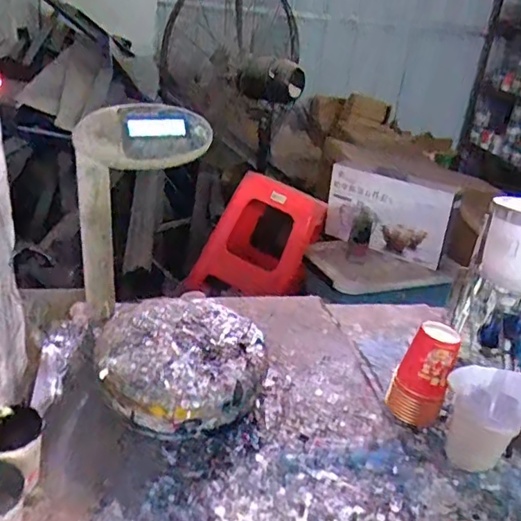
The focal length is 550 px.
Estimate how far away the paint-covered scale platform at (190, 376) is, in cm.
76.8
